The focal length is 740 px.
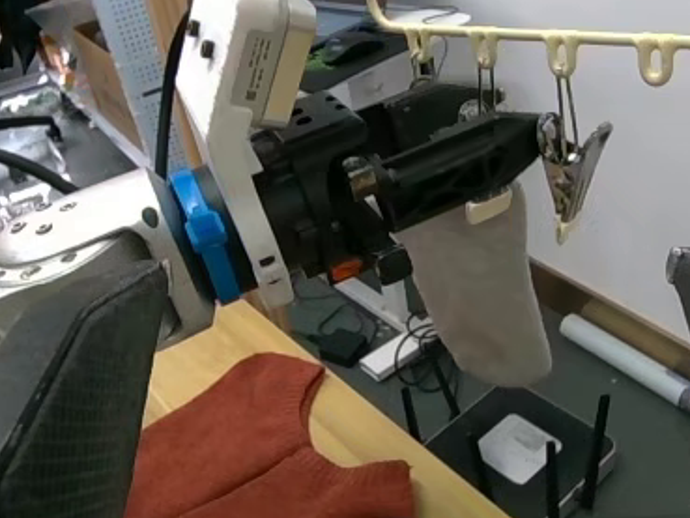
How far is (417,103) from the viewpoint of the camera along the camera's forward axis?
27.8 cm

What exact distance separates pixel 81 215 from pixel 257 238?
59mm

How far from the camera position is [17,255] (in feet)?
0.748

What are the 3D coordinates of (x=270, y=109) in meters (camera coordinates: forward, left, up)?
(0.226, 0.023, 0.047)

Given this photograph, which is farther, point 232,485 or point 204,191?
point 232,485

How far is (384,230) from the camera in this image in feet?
0.841

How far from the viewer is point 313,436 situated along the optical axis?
464 millimetres

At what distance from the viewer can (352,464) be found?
1.440 ft

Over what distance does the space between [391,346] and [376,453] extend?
1033 millimetres

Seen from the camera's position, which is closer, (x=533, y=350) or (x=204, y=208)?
(x=204, y=208)

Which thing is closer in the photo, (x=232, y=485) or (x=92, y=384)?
(x=92, y=384)

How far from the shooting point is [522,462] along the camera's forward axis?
3.843 ft

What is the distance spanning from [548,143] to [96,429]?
21.5cm

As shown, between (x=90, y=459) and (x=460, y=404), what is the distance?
1345mm

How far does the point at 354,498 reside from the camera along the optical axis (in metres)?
0.411

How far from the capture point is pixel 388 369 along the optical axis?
1.410 meters

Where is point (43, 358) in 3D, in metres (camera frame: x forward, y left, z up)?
(0.073, 0.030, -0.010)

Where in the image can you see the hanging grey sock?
(488, 285)
